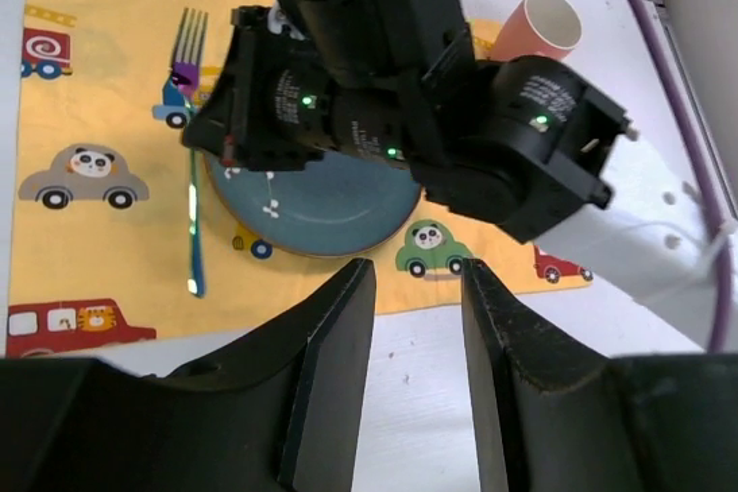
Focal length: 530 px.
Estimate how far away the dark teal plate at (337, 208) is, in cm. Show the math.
Actual size ≈ 17.7 cm
Edges: (228, 207), (415, 203)
Size in the image = √((415 - 228)² + (207 - 203)²) = 187 px
Distance = focal length · actual size / size in the image = 530 · 17.7 / 187 = 50.2 cm
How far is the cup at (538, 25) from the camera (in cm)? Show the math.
Actual size ≈ 9.1 cm
Edges: (504, 26), (581, 24)
Size in the image = √((581 - 504)² + (26 - 24)²) = 77 px
Distance = focal length · actual size / size in the image = 530 · 9.1 / 77 = 62.6 cm
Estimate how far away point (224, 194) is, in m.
0.455
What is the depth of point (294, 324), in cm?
9.4
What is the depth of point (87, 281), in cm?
41.5
